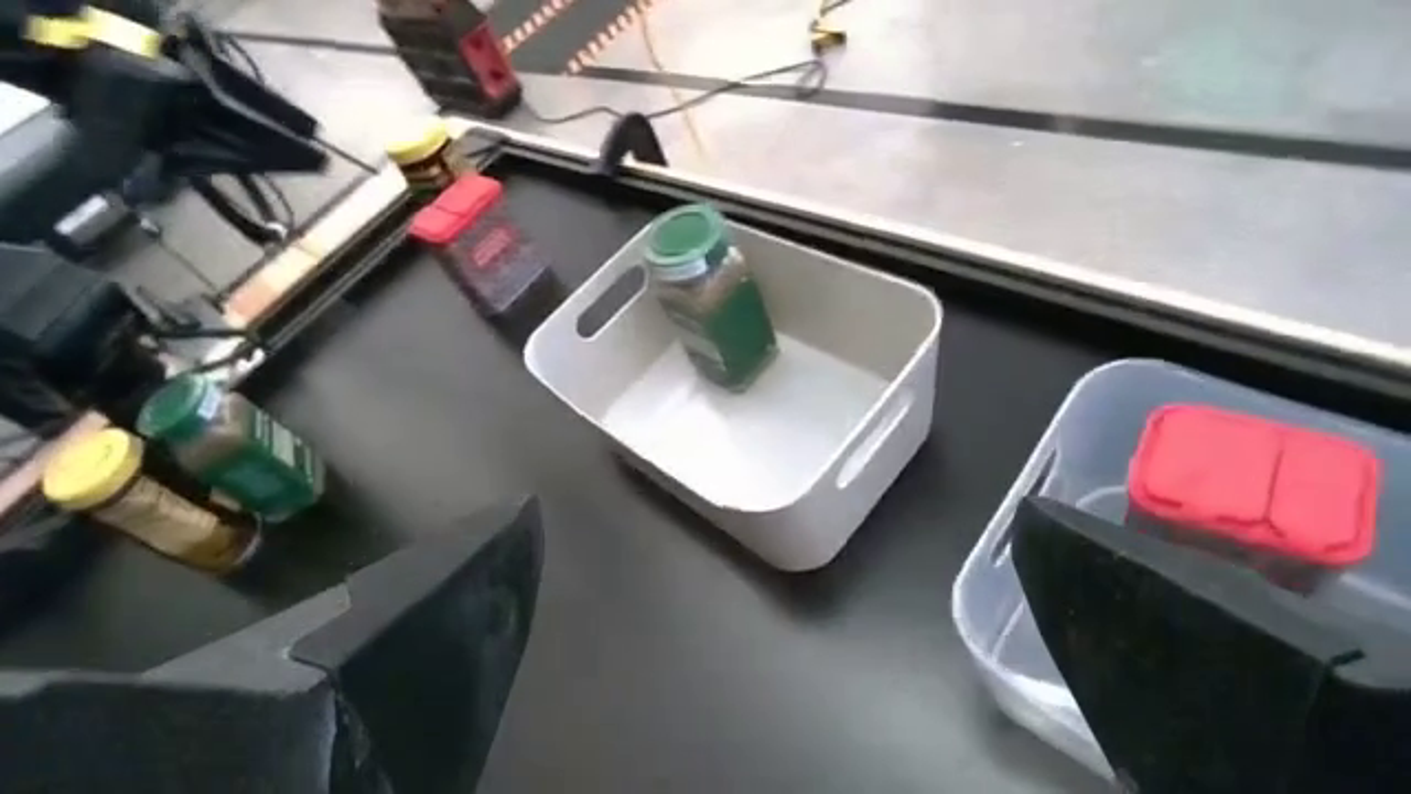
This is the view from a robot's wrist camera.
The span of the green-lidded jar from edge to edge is 0.05 meters.
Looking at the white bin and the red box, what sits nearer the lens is the red box.
